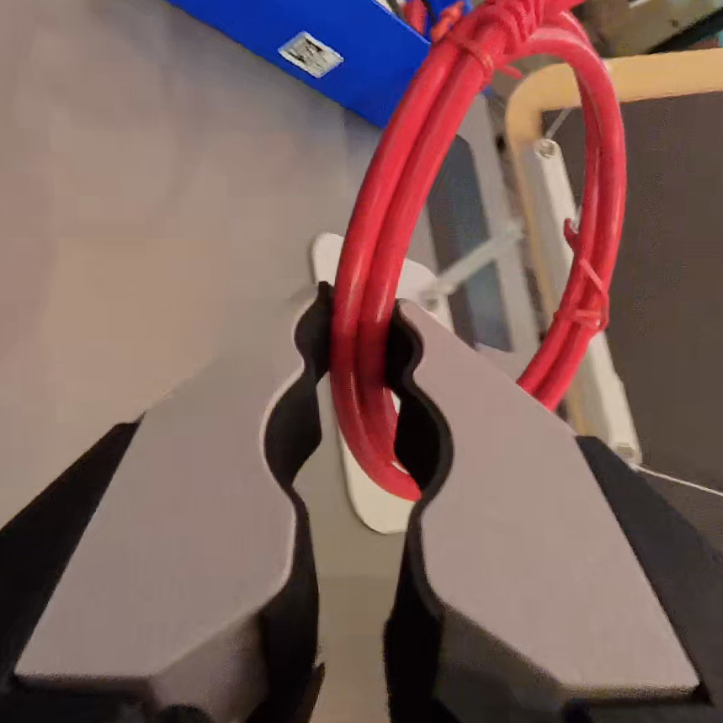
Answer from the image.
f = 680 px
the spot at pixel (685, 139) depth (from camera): 44 cm
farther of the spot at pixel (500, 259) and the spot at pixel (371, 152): the spot at pixel (500, 259)
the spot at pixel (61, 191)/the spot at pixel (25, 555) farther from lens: the spot at pixel (61, 191)
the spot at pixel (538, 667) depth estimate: 6 cm
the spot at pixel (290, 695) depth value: 37 cm
